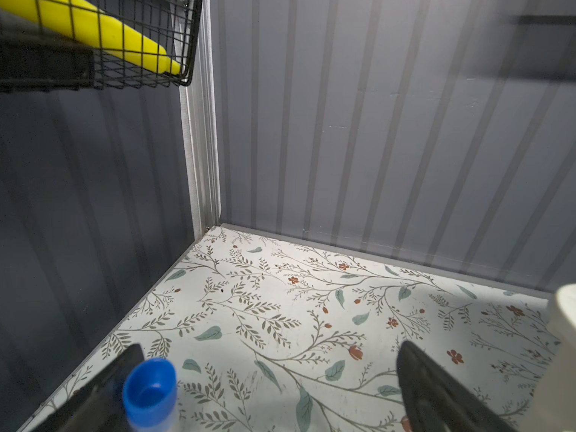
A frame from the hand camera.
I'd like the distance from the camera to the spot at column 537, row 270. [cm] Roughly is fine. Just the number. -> 44
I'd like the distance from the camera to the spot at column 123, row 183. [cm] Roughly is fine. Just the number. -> 32
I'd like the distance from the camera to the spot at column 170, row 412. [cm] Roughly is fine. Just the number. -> 8
